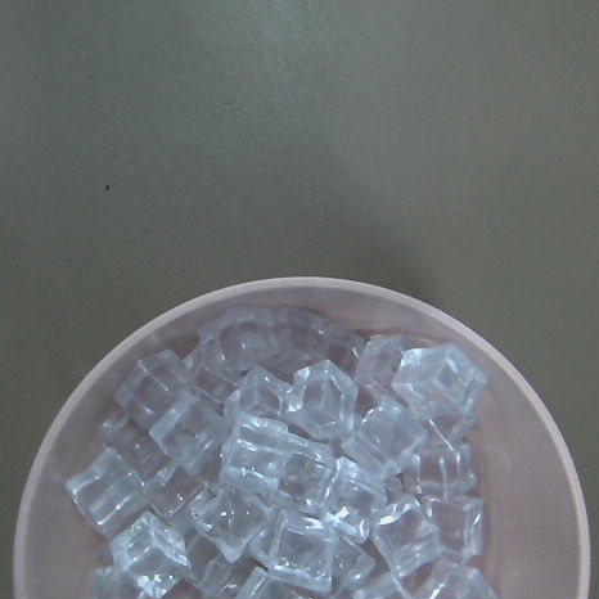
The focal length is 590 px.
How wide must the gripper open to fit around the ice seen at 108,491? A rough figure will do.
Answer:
about 1 inch
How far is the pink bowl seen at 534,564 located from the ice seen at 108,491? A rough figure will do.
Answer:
about 7 inches
